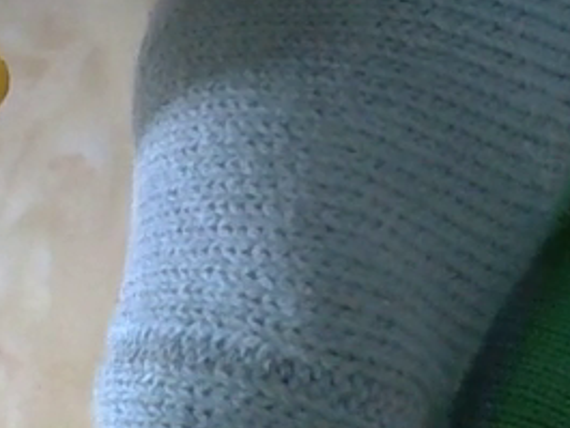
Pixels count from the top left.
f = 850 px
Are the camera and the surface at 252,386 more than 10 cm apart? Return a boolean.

False

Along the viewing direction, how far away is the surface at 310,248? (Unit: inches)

2.8 in.

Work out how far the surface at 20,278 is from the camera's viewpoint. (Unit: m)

0.145 m.

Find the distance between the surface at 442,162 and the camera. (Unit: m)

0.073 m.

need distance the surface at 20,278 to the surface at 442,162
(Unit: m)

0.094 m.

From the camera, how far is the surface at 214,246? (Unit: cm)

7.3 cm.

